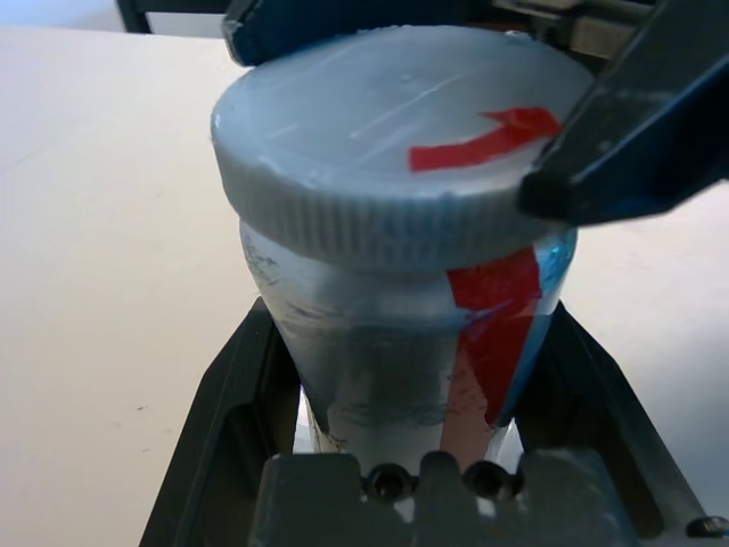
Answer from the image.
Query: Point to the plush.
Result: I can't see the plush here.
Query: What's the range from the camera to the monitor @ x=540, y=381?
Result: This image doesn't seem to have a monitor in it.
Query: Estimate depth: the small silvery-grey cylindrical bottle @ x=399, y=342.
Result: Along the camera's viewing axis, the small silvery-grey cylindrical bottle @ x=399, y=342 is 66 millimetres out.
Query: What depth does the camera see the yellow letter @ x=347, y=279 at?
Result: I can't tell, because I don't see any yellow letter.
